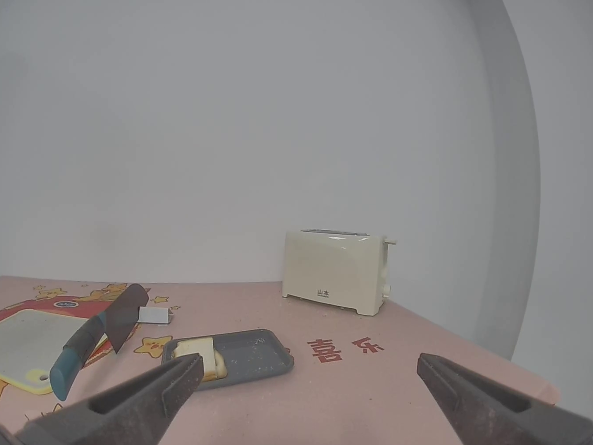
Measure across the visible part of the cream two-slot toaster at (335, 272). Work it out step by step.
Physical span: about 15.3 cm
Opposite edges: (332, 304), (341, 232)
Span in the image = sqrt((341 - 332)^2 + (304 - 232)^2) = 73 px
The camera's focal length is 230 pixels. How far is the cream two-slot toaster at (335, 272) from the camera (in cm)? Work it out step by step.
Depth = focal length * physical span / span in the image = 230 * 15.3 / 73 = 48.2 cm
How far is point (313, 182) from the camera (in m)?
0.667
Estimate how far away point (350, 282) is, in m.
0.453
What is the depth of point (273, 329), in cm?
37.5
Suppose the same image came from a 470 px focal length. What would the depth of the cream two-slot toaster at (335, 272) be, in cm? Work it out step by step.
Depth = focal length * physical span / span in the image = 470 * 15.3 / 73 = 98.5 cm
